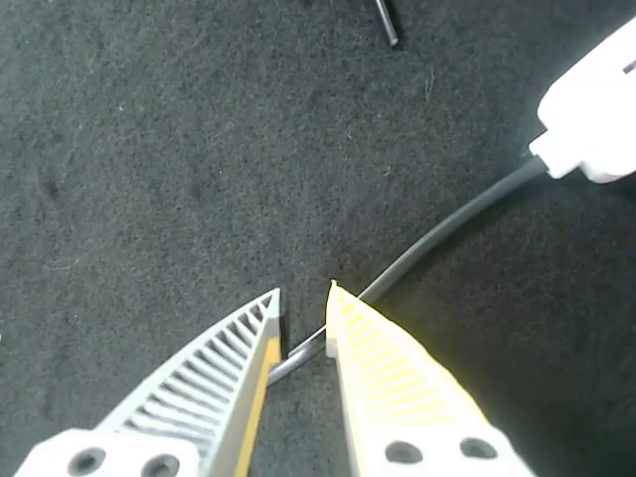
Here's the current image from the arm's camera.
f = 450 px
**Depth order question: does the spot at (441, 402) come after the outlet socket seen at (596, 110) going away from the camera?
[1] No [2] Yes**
1

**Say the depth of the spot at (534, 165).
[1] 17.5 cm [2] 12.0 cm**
2

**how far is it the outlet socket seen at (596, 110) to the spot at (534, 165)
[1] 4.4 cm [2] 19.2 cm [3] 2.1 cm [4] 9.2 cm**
3

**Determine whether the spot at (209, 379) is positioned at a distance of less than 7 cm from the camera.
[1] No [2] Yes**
1

